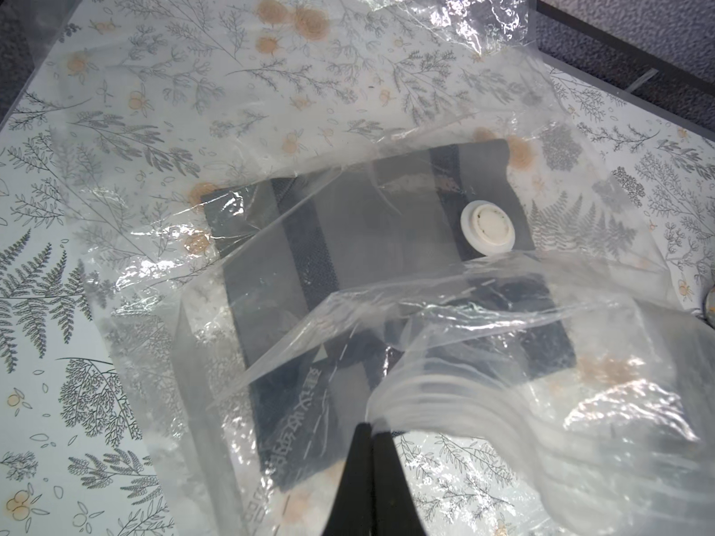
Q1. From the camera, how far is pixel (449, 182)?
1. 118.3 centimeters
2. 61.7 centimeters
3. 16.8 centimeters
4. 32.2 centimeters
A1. 4. 32.2 centimeters

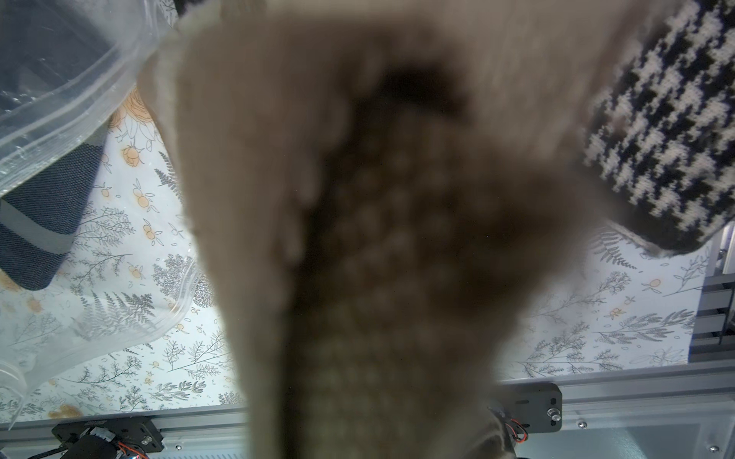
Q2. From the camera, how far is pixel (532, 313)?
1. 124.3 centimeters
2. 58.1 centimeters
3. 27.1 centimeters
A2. 3. 27.1 centimeters

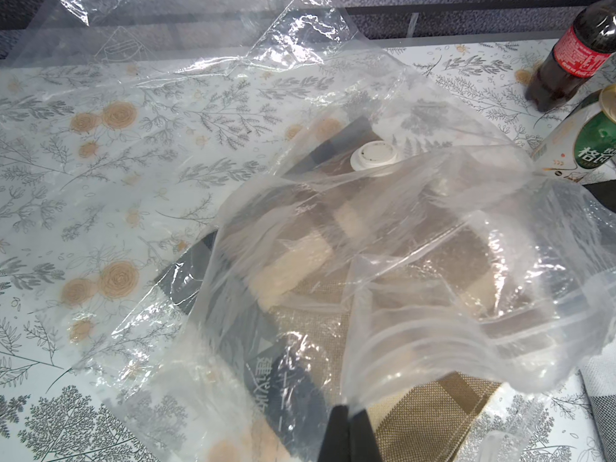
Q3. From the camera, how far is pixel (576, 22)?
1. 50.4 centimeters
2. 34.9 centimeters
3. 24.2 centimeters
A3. 2. 34.9 centimeters

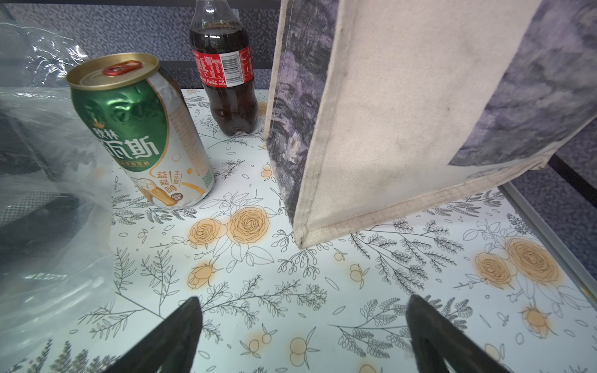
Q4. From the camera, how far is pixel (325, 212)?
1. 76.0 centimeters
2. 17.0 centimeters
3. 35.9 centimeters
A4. 2. 17.0 centimeters

